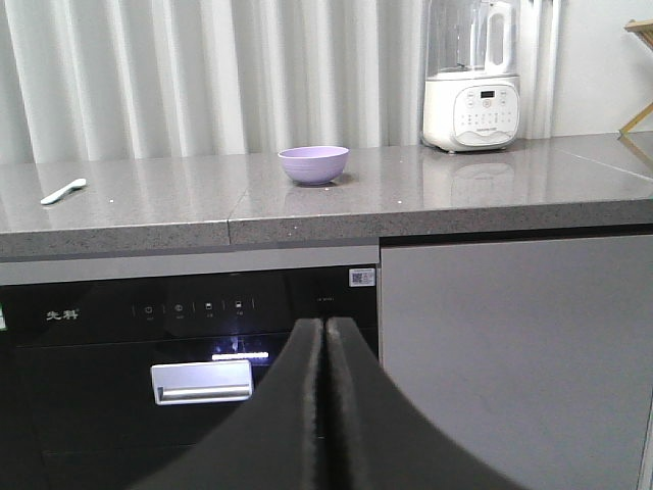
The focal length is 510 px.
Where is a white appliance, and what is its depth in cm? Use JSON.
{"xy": [472, 79], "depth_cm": 110.7}
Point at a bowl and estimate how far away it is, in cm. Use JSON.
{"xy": [311, 165], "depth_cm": 89.0}
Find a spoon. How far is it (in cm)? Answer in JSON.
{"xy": [80, 183], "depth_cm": 100.8}
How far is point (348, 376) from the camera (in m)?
0.089
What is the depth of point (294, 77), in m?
1.312
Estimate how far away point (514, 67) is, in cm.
113.4
